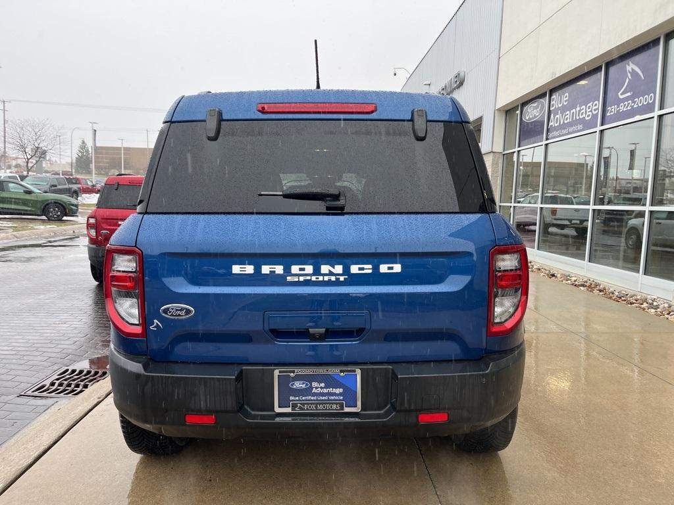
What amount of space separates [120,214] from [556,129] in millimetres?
8623

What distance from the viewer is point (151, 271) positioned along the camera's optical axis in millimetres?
2043

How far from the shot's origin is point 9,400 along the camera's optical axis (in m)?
3.64

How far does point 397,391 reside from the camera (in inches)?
81.2

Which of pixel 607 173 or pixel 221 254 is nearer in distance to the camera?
pixel 221 254

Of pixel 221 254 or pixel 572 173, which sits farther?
pixel 572 173

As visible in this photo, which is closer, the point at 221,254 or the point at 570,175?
the point at 221,254

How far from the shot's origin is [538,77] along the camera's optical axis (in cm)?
1053

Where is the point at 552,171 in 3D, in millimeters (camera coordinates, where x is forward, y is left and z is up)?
(10430, -4596, 1719)

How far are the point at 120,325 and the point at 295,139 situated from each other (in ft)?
3.72

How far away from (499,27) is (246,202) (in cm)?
1276

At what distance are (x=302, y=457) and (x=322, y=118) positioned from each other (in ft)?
6.13

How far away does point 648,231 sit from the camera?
23.1 feet

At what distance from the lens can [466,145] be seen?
7.50 ft

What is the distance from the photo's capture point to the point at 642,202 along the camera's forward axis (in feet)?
23.7

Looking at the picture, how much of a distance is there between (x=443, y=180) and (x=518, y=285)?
1.89 feet

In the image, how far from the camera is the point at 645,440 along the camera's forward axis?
9.91ft

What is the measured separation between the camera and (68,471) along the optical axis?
2.65 meters

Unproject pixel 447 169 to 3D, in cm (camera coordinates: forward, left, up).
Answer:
(225, -51, 38)

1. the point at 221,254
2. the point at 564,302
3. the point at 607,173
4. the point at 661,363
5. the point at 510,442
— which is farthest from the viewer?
the point at 607,173

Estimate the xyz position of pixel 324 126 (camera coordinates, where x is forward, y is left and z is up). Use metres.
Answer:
(2.26, 0.06, 0.58)

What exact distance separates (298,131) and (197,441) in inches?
77.2

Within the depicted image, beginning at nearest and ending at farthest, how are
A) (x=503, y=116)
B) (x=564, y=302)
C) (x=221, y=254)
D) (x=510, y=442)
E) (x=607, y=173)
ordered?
(x=221, y=254) < (x=510, y=442) < (x=564, y=302) < (x=607, y=173) < (x=503, y=116)
